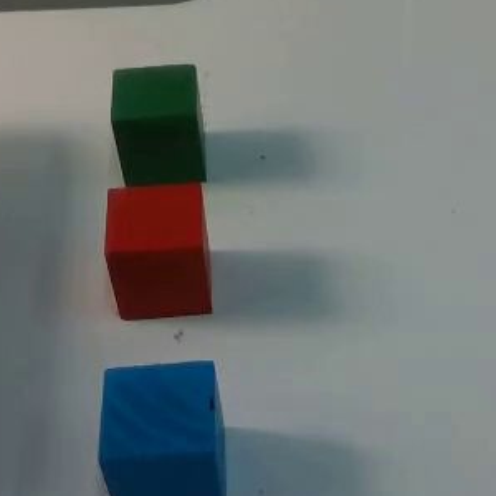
Does a band rising from the image's bottom edge touch the red cube at (157, 253) before it touches the blue cube at (161, 452)? No.
Should a person facing the camera turn left to look at the blue cube at (161, 452)? No.
If you cropped rows off the top of the photo one at a time, which of the red cube at (157, 253) or the blue cube at (161, 452) would disappear first? The red cube.
